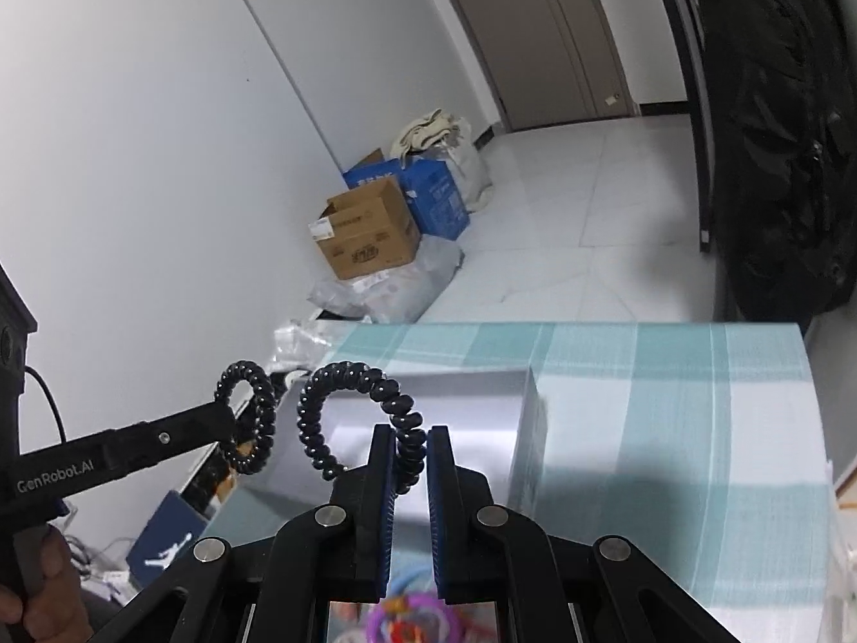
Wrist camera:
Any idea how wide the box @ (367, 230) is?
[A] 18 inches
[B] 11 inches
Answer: [B] 11 inches
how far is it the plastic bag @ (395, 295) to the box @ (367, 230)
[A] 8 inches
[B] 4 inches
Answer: [A] 8 inches
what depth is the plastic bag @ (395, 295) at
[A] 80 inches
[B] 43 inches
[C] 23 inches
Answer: [B] 43 inches
